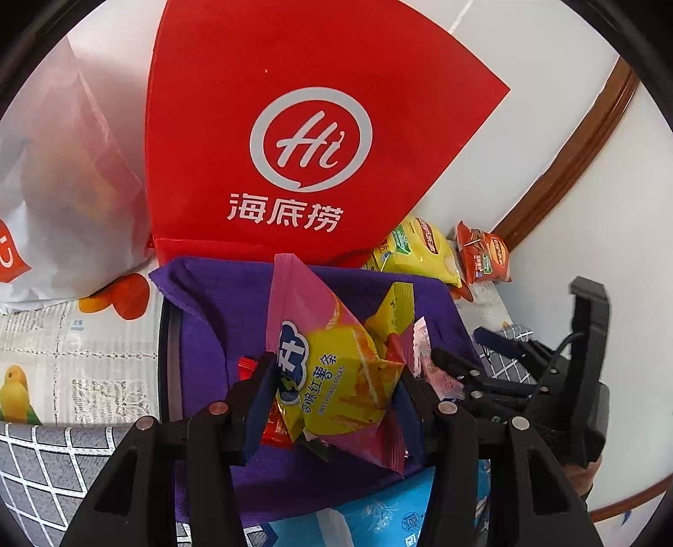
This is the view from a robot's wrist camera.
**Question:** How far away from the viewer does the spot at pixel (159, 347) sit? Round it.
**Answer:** ~16 centimeters

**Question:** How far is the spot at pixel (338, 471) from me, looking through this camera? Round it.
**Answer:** ~18 centimeters

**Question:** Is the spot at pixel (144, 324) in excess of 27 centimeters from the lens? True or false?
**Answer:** False

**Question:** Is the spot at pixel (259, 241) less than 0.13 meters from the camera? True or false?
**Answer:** False

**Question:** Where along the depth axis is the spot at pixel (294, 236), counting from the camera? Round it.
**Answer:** ~22 centimeters

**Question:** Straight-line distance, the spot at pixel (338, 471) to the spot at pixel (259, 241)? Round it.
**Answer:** ~21 centimeters

